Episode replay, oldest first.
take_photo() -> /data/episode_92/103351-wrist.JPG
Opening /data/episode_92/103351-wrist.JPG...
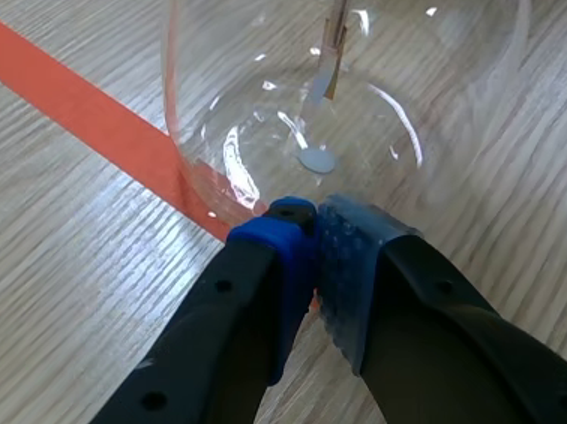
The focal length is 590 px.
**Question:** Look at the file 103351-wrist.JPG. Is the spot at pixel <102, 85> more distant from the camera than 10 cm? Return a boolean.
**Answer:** true

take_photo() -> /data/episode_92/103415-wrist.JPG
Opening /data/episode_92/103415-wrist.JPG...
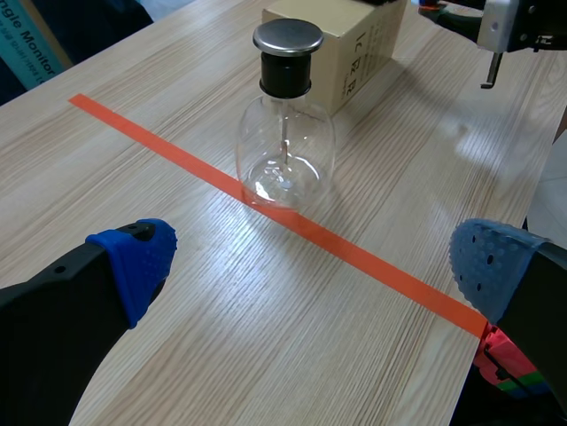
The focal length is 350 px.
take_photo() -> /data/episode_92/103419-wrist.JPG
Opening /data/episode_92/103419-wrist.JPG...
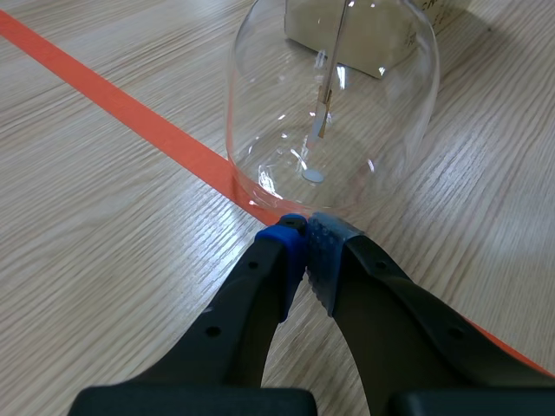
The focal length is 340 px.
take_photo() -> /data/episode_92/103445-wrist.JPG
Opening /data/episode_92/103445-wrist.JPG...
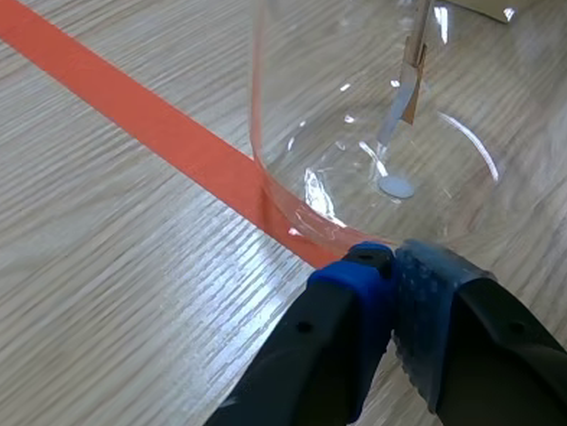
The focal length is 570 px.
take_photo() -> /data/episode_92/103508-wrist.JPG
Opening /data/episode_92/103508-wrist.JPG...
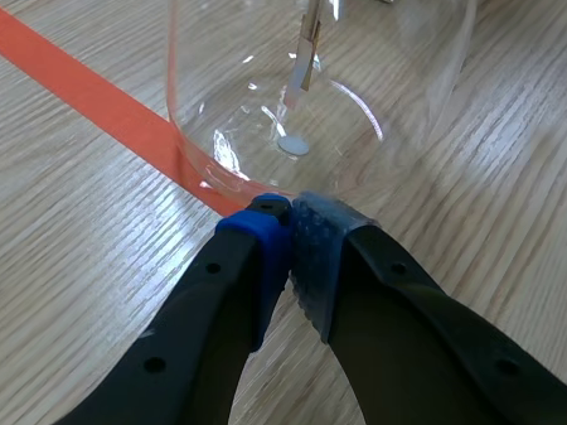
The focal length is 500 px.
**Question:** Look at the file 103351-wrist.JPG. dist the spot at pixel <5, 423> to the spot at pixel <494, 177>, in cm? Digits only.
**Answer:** 16.5

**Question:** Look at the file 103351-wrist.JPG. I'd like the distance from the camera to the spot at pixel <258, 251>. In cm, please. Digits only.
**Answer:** 10.3

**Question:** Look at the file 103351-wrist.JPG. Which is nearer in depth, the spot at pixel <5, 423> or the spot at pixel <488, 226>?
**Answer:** spot at pixel <5, 423>

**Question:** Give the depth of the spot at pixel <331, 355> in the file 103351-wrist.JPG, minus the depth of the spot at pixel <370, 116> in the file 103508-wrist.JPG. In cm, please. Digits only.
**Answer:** -4.4

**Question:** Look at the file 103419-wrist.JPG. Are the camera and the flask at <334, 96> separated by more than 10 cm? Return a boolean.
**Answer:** true

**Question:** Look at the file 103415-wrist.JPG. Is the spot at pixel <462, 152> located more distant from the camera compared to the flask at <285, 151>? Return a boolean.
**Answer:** true

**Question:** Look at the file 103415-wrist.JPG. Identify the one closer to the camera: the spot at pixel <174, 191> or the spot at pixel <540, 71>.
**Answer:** spot at pixel <174, 191>

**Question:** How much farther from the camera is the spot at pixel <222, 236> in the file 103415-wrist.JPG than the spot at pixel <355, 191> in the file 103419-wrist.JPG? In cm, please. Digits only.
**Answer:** 13.5

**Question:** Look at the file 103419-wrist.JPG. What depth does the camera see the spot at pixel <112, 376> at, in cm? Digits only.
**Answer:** 13.1

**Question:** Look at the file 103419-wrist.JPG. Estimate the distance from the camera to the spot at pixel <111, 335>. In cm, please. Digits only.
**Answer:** 13.9

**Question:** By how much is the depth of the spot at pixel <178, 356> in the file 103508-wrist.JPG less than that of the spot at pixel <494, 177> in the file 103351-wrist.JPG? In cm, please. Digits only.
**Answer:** 13.2

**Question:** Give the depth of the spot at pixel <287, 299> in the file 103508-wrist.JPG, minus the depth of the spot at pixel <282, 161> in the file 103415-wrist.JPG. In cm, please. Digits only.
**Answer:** -15.0

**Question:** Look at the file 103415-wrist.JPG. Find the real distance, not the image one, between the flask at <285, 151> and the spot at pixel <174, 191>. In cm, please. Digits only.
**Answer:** 13.0

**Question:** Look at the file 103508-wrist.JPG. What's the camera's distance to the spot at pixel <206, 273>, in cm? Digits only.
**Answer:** 8.9

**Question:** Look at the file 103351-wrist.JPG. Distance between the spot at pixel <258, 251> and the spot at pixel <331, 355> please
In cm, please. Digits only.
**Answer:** 7.1

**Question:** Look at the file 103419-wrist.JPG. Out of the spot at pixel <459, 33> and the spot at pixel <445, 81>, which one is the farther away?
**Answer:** spot at pixel <459, 33>

